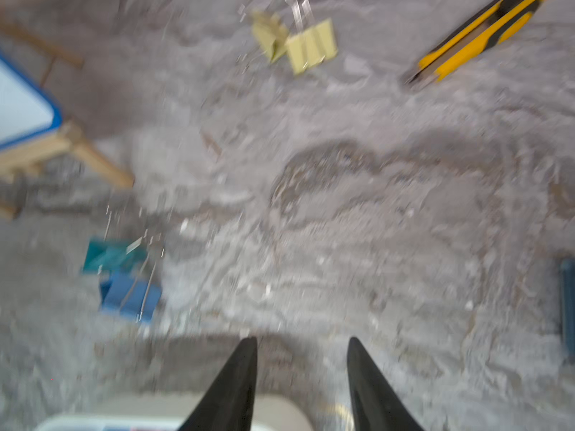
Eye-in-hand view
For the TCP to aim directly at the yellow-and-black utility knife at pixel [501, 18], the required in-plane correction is nineteen centimetres to the right and fourteen centimetres up.
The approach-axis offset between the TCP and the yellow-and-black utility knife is twenty-two centimetres.
